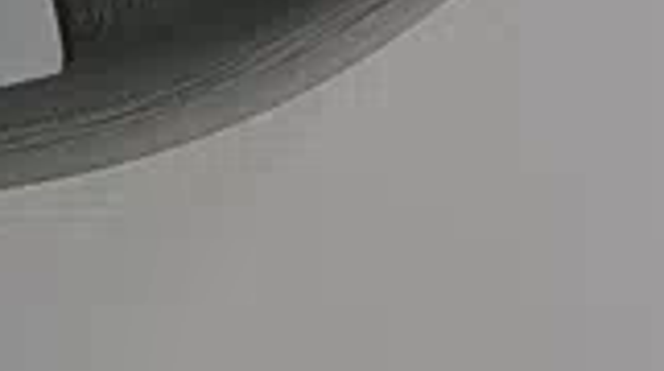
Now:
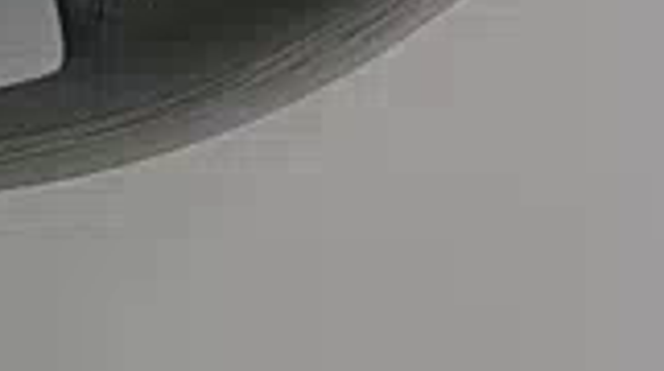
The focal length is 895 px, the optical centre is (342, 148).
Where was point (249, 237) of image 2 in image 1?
[256, 258]
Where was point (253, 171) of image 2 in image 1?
[261, 202]
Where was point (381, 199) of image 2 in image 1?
[370, 231]
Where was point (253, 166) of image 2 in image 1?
[261, 198]
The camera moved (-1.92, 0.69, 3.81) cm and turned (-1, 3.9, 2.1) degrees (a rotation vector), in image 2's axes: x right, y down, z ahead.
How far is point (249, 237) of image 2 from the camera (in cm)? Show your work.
Same point in image 1: (256, 258)
Lens distortion: small
With the camera's turn undone = (256, 258) rotated by (1, -3.9, -2.1) degrees = (198, 247)
Shift in x = 198 - 249 = -51 px
Pixels from centre = 198 - 342 = -144 px
Depth = (focal length × move right - pixels from centre × move ahead) / shift = (895 × (-1.92) - (-144) × 3.81) / (-51) = (-1718.4 - (-548.64)) / (-51) = -1169.76 / (-51) = 22.9 cm
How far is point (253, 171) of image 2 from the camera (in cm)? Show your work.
Same point in image 1: (261, 202)
Lens distortion: small
With the camera's turn undone = (261, 202) rotated by (1, -3.9, -2.1) degrees = (201, 191)
Shift in x = 201 - 253 = -52 px
Pixels from centre = 201 - 342 = -141 px
Depth = (focal length × move right - pixels from centre × move ahead) / shift = (895 × (-1.92) - (-141) × 3.81) / (-52) = (-1718.4 - (-537.21)) / (-52) = -1181.19 / (-52) = 22.7 cm
